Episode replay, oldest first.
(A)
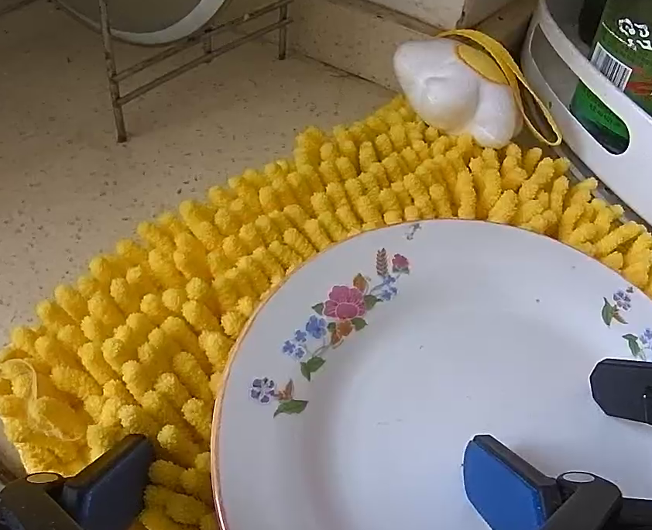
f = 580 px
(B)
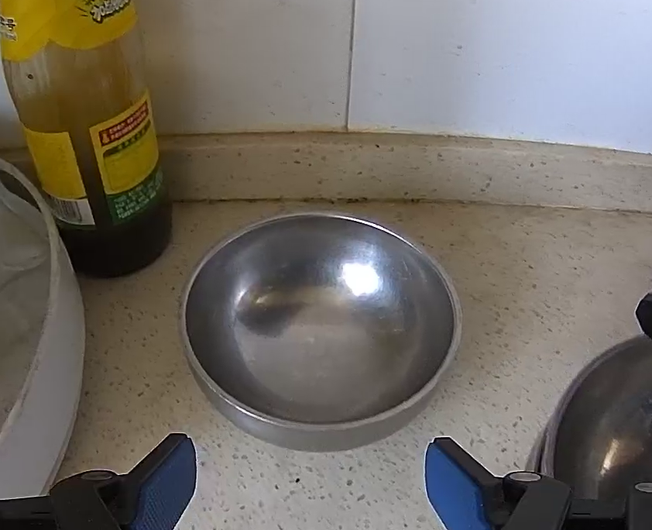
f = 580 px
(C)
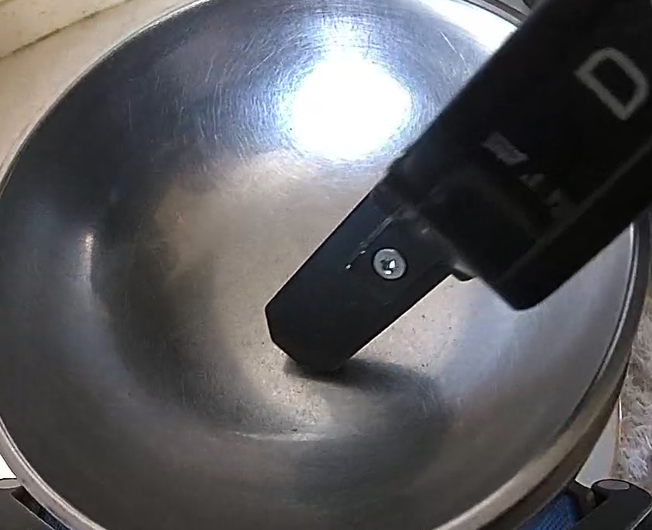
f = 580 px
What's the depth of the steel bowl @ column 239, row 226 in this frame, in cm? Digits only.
13.1

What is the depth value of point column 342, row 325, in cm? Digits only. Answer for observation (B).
25.9

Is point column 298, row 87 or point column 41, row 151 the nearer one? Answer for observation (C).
point column 41, row 151

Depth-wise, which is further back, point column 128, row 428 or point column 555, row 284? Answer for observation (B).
point column 555, row 284

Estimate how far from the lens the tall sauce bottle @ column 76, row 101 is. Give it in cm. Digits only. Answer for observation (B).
22.6

